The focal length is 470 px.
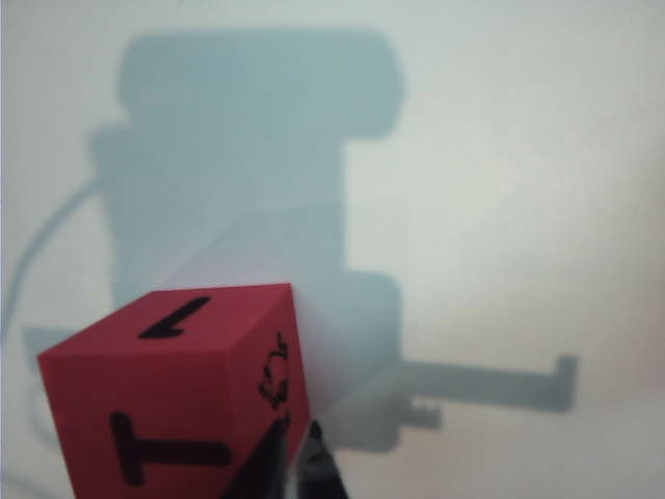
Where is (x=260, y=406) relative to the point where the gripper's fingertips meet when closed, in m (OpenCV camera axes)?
(-0.010, -0.001, 0.016)

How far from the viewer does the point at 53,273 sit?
6.71 inches

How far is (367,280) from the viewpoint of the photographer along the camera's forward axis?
0.489 ft

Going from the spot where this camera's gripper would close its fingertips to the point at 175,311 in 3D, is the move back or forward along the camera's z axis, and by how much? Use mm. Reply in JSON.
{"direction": "forward", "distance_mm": 36}

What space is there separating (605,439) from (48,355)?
0.16m

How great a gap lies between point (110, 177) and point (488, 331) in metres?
0.13

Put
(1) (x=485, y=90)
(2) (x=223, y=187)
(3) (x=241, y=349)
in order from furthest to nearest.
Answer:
1. (2) (x=223, y=187)
2. (1) (x=485, y=90)
3. (3) (x=241, y=349)

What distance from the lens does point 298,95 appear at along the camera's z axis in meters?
0.14

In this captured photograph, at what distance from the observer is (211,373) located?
0.10 m

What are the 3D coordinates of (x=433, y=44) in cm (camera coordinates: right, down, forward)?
(2.5, -5.7, 13.0)

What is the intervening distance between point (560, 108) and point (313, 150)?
70 millimetres

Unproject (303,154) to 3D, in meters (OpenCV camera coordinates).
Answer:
(-0.011, -0.029, 0.144)

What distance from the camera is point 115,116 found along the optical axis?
0.15 meters

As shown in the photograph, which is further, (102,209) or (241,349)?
(102,209)

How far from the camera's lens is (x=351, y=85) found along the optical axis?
0.14 meters

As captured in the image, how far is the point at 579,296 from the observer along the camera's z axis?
138mm

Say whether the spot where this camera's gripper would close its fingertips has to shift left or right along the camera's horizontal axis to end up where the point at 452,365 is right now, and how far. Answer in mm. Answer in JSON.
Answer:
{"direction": "right", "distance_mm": 45}

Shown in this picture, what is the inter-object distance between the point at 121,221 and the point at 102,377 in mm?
74

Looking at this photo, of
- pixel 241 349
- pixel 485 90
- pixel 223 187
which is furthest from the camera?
pixel 223 187

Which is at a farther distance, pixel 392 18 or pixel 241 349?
pixel 392 18

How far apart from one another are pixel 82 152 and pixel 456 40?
0.403 ft

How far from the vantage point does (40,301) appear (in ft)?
0.57

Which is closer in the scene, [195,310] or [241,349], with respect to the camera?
[241,349]

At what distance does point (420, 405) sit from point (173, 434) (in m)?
0.08

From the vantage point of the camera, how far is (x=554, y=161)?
131 millimetres

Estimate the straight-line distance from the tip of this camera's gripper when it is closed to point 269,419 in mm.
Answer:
22

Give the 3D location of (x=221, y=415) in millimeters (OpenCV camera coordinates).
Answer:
(-24, 34, 97)
